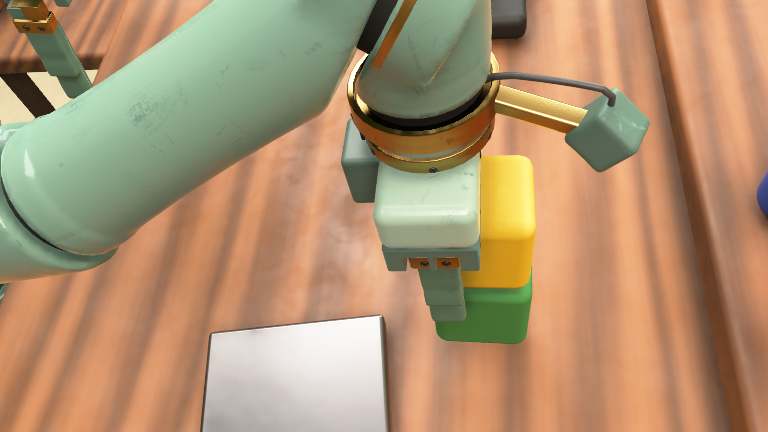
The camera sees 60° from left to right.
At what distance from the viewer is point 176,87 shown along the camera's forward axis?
26.1cm

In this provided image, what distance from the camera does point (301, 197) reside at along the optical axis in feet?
1.99

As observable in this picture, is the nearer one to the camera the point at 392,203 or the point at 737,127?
the point at 392,203

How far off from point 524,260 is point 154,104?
208mm

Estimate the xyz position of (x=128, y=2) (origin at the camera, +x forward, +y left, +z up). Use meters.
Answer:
(0.798, 0.306, 0.255)

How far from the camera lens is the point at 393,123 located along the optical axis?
295mm

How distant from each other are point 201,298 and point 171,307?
1.03 inches

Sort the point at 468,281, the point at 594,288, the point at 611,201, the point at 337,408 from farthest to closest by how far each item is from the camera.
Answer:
the point at 611,201, the point at 594,288, the point at 337,408, the point at 468,281

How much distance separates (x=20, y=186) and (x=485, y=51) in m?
0.20

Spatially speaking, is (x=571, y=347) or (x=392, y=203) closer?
(x=392, y=203)

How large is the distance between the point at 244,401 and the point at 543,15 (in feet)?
1.58

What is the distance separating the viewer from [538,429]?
47.1 cm

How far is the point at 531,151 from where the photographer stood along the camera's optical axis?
60.2 cm

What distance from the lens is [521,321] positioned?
16.66 inches

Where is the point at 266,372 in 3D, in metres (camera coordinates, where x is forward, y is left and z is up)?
(0.501, 0.088, -0.118)

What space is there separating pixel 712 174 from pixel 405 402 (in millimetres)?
295

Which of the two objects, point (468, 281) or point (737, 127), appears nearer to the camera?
point (468, 281)

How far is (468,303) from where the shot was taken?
408 millimetres

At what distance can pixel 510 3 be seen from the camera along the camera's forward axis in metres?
0.67

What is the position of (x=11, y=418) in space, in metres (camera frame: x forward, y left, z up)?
(0.527, 0.294, -0.160)

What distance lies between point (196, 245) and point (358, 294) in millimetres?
158

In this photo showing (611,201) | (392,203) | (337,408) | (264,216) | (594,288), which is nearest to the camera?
(392,203)

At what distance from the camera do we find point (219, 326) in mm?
547
